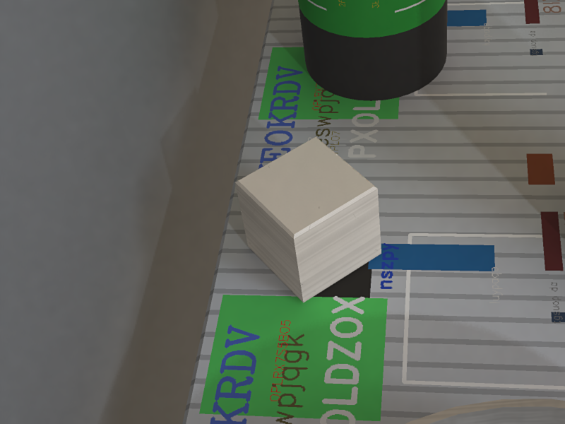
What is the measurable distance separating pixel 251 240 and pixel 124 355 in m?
0.08

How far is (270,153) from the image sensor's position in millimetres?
499

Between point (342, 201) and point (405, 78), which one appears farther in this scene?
point (405, 78)

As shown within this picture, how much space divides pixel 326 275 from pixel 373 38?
0.423 feet

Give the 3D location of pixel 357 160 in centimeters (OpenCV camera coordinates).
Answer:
(3.6, -2.5, 48.9)

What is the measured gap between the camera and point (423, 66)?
51.2 cm

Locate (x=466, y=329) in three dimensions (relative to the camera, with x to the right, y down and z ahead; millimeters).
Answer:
(75, 48, 413)

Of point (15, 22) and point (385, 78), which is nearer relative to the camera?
point (15, 22)

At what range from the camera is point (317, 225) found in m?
0.41

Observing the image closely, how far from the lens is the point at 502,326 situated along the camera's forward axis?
412 mm

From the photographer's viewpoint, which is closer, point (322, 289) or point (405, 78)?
point (322, 289)

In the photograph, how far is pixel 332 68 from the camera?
0.51 m

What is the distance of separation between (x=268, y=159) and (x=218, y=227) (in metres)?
0.17

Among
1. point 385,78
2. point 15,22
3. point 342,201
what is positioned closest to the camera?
point 15,22

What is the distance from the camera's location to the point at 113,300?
45.1cm

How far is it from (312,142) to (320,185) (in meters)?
0.03

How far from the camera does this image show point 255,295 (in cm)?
43.8

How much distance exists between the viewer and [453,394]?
1.287 feet

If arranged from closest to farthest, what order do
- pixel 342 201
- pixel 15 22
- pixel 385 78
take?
pixel 15 22, pixel 342 201, pixel 385 78

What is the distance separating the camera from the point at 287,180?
1.389 feet

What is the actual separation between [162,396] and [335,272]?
0.15 metres

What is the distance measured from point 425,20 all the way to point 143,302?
0.20 meters

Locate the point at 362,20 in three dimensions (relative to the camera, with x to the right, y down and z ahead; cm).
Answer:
(3.8, -9.1, 48.3)
